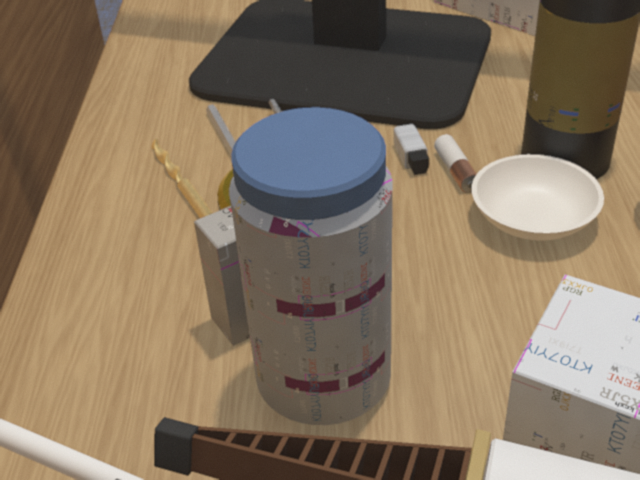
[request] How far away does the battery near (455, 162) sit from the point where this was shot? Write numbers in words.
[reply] Five hundred eighty millimetres.
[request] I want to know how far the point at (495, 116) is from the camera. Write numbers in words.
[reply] Six hundred forty-four millimetres.
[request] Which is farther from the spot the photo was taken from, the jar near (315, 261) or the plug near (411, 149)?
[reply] The plug.
